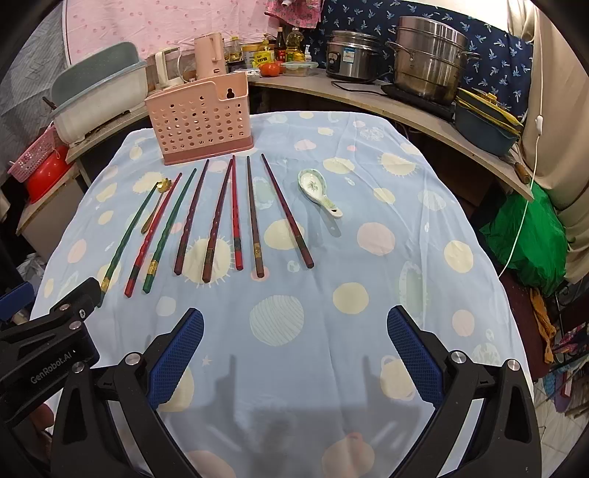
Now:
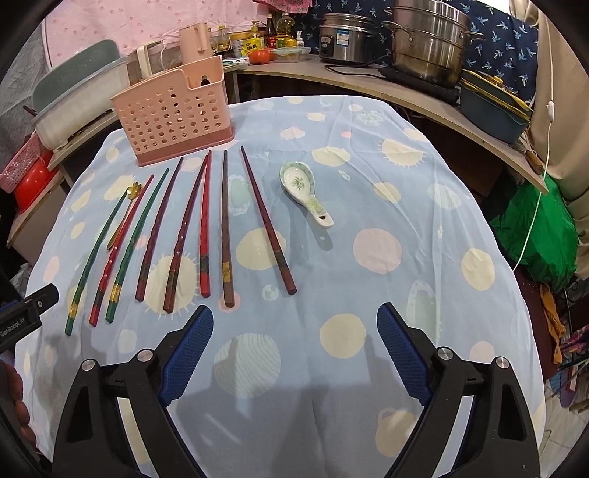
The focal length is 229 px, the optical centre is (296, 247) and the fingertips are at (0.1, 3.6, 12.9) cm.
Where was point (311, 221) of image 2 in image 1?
[324, 215]
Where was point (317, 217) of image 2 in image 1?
[330, 210]
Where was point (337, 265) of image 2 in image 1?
[345, 248]
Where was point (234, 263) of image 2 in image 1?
[263, 244]
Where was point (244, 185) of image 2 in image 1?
[267, 186]
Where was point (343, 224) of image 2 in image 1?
[349, 218]
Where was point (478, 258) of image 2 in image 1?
[458, 248]
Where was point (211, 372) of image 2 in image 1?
[246, 325]
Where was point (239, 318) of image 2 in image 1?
[268, 285]
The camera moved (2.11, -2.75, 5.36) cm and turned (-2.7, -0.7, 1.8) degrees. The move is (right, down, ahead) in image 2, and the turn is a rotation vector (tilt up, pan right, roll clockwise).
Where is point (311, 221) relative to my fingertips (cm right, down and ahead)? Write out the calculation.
Match in image 1: (324, 215)
Lens distortion: small
Corrected for the turn = (324, 215) rotated by (2.7, 0.7, -1.8) degrees = (326, 203)
Shift in y = 203 - 221 = -18 px
Pixels from centre = 203 - 247 = -44 px
Depth = (focal length * move down - pixels from centre * move ahead) / shift = (229 * (-2.75) - (-44) * 5.36) / (-18) = (-629.75 - (-235.84)) / (-18) = -393.91 / (-18) = 21.9 cm
Right of the camera = (x - centre x) * depth / focal length = (311 - 296) * 21.9 / 229 = 1.4 cm
Down from the camera = (y - centre y) * depth / focal length = (221 - 247) * 21.9 / 229 = -2.5 cm
From the fingertips = (right, down, depth) - fingertips = (1.4, -2.5, 21.9) - (0.1, 3.6, 12.9) = (1.3, -6.1, 9.0) cm
Between the fingers? no
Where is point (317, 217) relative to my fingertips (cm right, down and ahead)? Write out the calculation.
Match in image 1: (330, 210)
Lens distortion: small
Corrected for the turn = (330, 210) rotated by (2.7, 0.7, -1.8) degrees = (332, 198)
Shift in y = 198 - 217 = -19 px
Pixels from centre = 198 - 247 = -49 px
Depth = (focal length * move down - pixels from centre * move ahead) / shift = (229 * (-2.75) - (-49) * 5.36) / (-19) = (-629.75 - (-262.64)) / (-19) = -367.11 / (-19) = 19.3 cm
Right of the camera = (x - centre x) * depth / focal length = (317 - 296) * 19.3 / 229 = 1.8 cm
Down from the camera = (y - centre y) * depth / focal length = (217 - 247) * 19.3 / 229 = -2.5 cm
From the fingertips = (right, down, depth) - fingertips = (1.8, -2.5, 19.3) - (0.1, 3.6, 12.9) = (1.7, -6.1, 6.4) cm
Between the fingers? no
